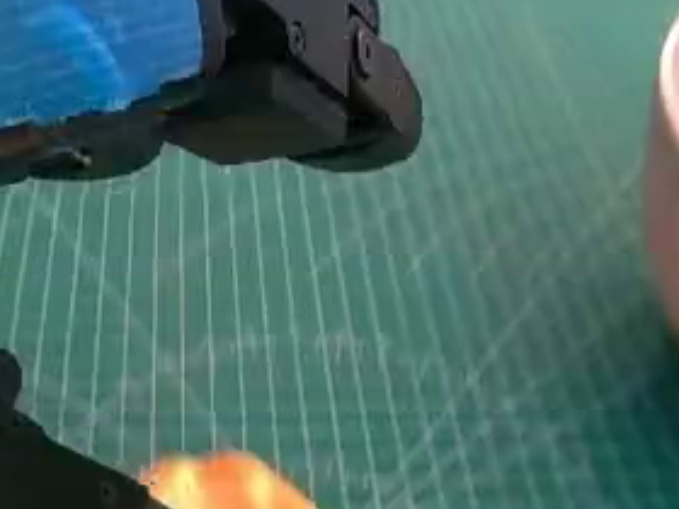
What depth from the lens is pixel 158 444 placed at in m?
0.283

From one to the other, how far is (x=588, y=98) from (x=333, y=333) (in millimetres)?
190

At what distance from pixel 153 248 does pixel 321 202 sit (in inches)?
2.74

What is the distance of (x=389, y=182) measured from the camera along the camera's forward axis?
1.274 ft

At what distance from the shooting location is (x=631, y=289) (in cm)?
35.9

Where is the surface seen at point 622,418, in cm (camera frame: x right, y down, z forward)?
(9.0, 5.3, 31.4)

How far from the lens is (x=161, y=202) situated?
0.364 metres

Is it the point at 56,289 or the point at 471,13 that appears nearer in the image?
the point at 56,289

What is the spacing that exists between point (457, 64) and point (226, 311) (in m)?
0.191

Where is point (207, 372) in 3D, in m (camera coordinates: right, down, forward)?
(-0.043, 0.038, 0.305)

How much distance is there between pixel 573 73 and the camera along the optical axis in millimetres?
461

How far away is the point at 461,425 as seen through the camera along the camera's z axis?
30.4 centimetres

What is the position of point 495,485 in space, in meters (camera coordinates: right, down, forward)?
(0.047, 0.070, 0.289)

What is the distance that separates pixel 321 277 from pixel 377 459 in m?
0.079

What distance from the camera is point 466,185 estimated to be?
39.3 cm

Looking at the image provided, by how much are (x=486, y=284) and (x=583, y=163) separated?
0.089m

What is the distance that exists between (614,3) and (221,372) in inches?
12.48

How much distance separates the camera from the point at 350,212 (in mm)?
372

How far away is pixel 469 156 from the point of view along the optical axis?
406mm

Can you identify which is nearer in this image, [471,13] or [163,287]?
[163,287]

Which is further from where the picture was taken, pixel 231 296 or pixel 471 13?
pixel 471 13
